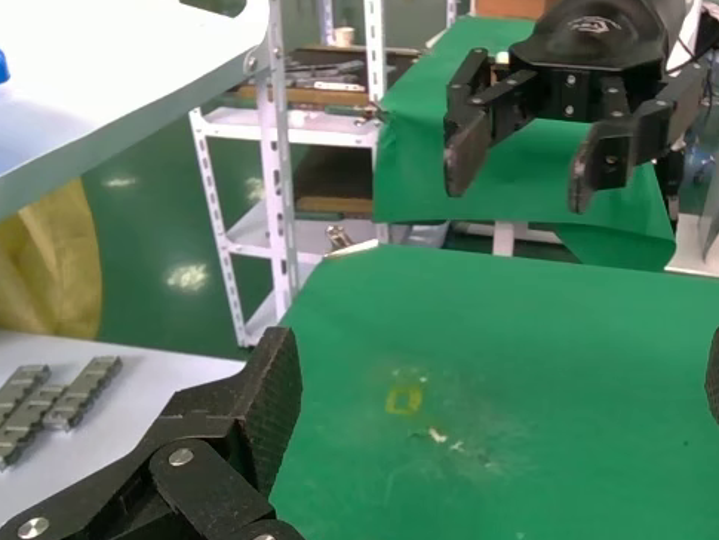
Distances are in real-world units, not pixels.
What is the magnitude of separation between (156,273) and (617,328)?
1.791 meters

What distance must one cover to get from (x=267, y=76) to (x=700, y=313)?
0.518 metres

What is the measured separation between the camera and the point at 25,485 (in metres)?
0.648

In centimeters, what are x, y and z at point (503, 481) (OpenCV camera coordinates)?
(11.4, 16.8, 49.3)

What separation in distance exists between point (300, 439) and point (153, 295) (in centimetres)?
165.0

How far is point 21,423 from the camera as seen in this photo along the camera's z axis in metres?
0.702

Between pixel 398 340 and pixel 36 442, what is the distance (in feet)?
1.250

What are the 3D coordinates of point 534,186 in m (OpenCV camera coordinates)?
(0.378, -0.181, 1.362)

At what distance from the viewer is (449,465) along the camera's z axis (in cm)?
51.0

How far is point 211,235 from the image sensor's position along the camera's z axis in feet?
7.841

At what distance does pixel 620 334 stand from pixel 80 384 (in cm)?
59.0

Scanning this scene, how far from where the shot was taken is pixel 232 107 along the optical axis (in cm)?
164.5

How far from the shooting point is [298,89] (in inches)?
60.38

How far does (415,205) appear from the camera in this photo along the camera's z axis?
4.664 ft

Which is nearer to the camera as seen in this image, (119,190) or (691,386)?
(691,386)

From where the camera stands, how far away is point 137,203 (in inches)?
102.66

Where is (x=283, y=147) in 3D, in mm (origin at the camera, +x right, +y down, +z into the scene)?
(-73, -121, 670)

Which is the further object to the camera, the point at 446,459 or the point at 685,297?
the point at 685,297

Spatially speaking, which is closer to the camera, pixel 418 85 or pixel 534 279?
pixel 534 279

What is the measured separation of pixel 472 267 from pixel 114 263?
1.745 meters

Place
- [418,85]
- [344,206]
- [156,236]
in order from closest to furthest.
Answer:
[418,85] < [344,206] < [156,236]

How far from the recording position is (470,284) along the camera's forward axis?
28.92 inches

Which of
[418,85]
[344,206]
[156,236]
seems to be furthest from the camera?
[156,236]
